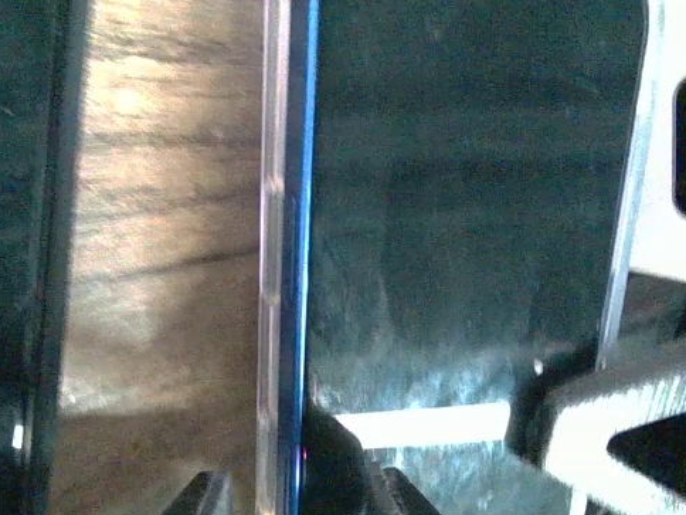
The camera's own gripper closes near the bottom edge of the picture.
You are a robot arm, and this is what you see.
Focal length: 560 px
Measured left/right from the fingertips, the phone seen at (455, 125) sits 2.6 centimeters right.
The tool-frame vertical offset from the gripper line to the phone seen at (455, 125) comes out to 5.9 centimeters up.
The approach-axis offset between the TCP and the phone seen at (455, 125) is 2.4 centimeters.
